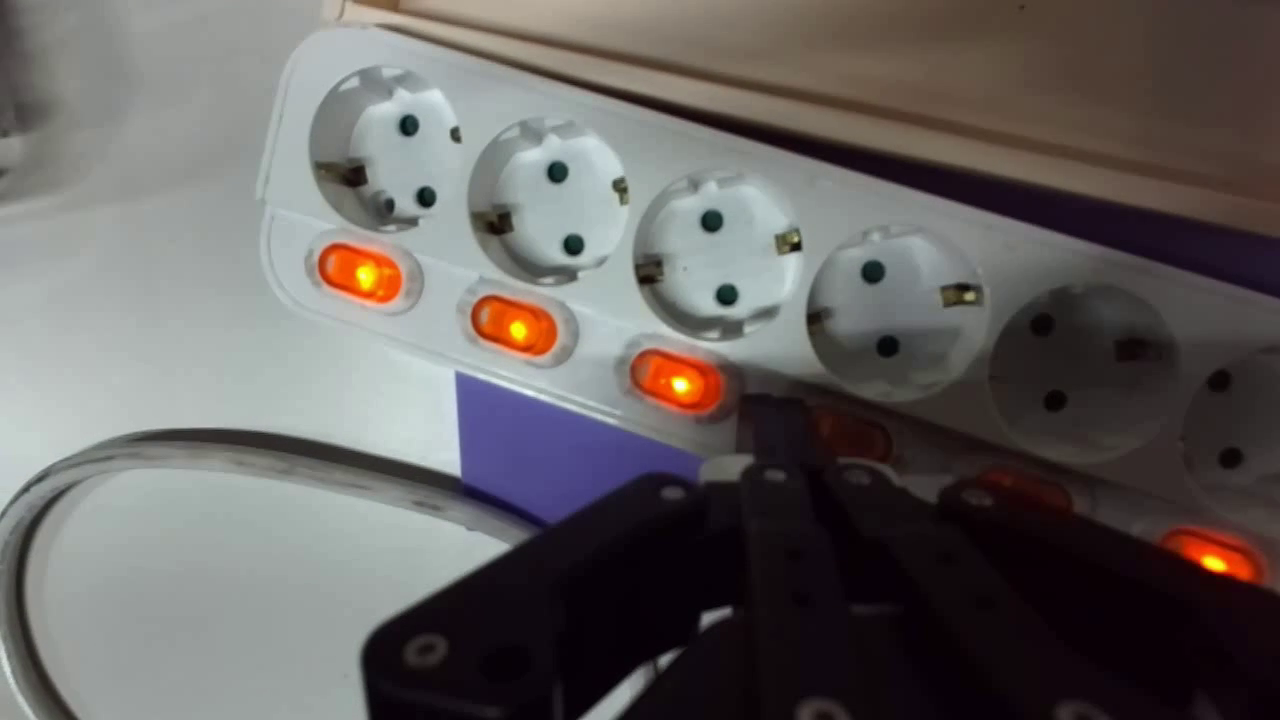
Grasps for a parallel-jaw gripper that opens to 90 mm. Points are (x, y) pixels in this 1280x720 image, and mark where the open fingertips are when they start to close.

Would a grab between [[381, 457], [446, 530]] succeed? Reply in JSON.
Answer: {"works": false, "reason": "slips"}

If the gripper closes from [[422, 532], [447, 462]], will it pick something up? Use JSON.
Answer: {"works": true}

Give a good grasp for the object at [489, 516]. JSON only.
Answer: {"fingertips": [[411, 543], [426, 441]]}

